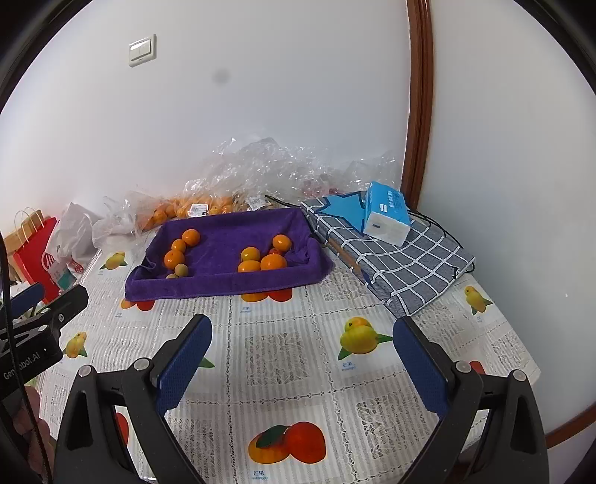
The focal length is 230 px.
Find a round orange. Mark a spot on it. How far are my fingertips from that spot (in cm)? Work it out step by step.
Where the fingertips would meet: pixel (304, 316), depth ≈ 12.9 cm
Round orange: pixel (272, 261), depth ≈ 36.4 cm
Forward = object depth - fingertip depth = 36.4 - 12.9 = 23.5 cm
Right of the fingertips ≈ -5.0 cm
Down from the fingertips ≈ -2.4 cm
Straight-line distance = sqrt(forward^2 + right^2 + down^2) = sqrt(23.5^2 + (-5.0)^2 + (-2.4)^2) = 24.1 cm
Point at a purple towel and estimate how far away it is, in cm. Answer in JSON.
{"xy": [214, 261], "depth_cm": 41.6}
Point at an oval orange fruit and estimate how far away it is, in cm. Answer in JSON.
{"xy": [191, 237], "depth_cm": 44.0}
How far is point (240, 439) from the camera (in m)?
0.182
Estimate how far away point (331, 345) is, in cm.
28.6
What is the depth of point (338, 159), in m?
0.628
